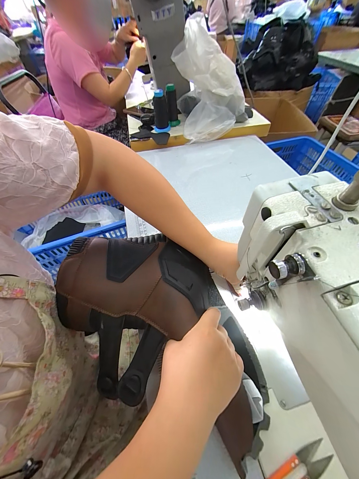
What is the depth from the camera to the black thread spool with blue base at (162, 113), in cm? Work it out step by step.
Edge pixels: (159, 89), (162, 132)
Actual size parallel to the image plane: about 15.4 cm
Size in pixels = sqrt((162 - 159)^2 + (132 - 89)^2) = 43 px
Focal length: about 180 px
Distance from the camera = focal length * actual size / size in pixels = 180 * 15.4 / 43 = 64.5 cm
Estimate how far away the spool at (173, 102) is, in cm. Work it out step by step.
Edge pixels: (169, 84), (175, 126)
Actual size parallel to the image plane: about 15.9 cm
Size in pixels = sqrt((175 - 169)^2 + (126 - 84)^2) = 42 px
Distance from the camera = focal length * actual size / size in pixels = 180 * 15.9 / 42 = 68.1 cm
